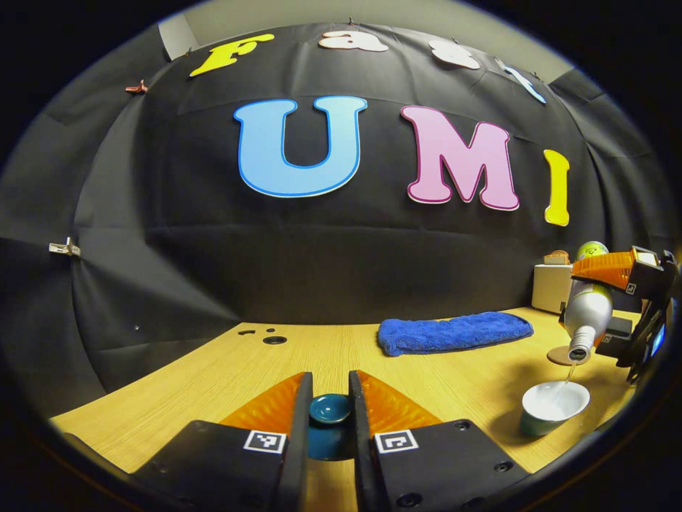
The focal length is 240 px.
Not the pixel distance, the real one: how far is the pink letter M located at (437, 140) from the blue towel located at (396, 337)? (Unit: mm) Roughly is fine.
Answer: 561
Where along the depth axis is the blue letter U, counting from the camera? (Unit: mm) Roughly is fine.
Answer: 492
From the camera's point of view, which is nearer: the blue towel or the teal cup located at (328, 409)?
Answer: teal cup
